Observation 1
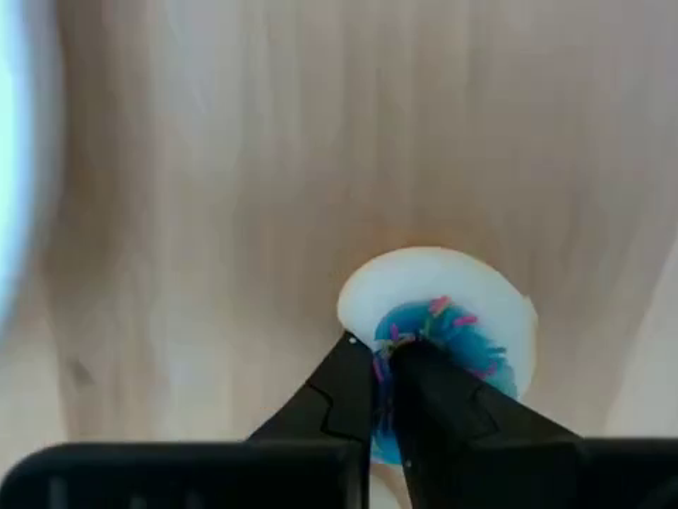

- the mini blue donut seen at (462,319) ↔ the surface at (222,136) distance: 0.068 m
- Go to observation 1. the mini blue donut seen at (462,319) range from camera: 0.099 m
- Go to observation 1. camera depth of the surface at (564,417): 0.131 m
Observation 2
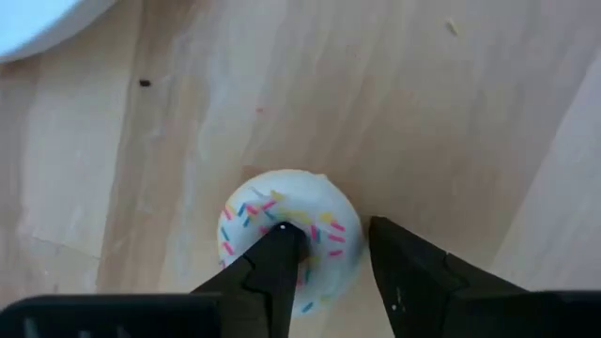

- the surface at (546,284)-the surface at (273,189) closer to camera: the surface at (273,189)
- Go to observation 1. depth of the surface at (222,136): 0.106 m
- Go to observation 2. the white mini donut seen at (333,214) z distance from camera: 0.099 m
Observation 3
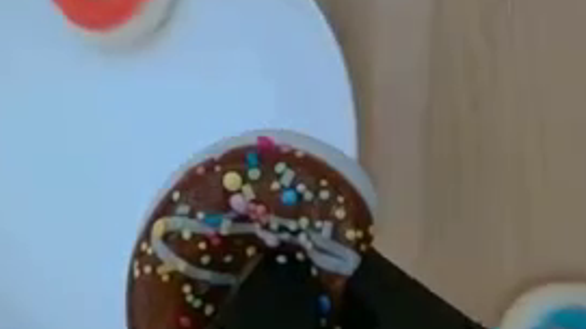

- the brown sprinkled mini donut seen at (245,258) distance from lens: 0.099 m
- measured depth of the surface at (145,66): 0.285 m
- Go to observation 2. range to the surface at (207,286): 0.061 m
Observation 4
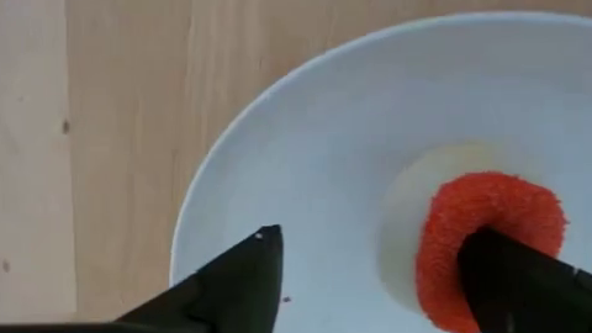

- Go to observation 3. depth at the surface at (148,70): 0.285 m
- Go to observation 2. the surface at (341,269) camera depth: 0.102 m
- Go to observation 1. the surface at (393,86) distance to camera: 0.102 m
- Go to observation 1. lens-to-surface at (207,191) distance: 0.110 m
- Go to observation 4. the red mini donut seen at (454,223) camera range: 0.096 m
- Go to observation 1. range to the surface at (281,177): 0.109 m
